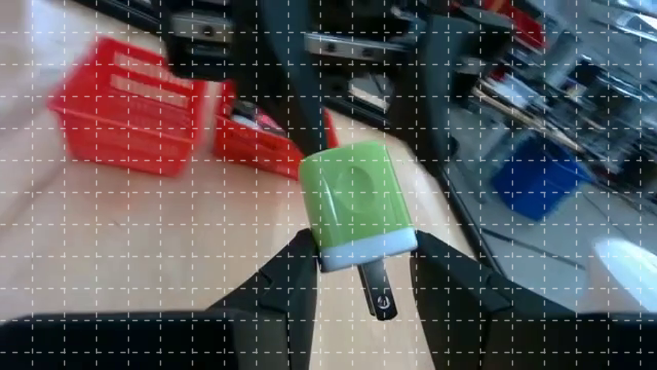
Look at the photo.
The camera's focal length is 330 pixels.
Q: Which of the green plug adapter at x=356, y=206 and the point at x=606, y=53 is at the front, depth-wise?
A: The green plug adapter at x=356, y=206.
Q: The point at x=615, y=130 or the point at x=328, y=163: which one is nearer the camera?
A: The point at x=328, y=163.
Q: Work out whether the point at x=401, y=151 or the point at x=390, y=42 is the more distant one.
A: The point at x=401, y=151.
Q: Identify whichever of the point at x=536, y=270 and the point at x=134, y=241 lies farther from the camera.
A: The point at x=536, y=270.
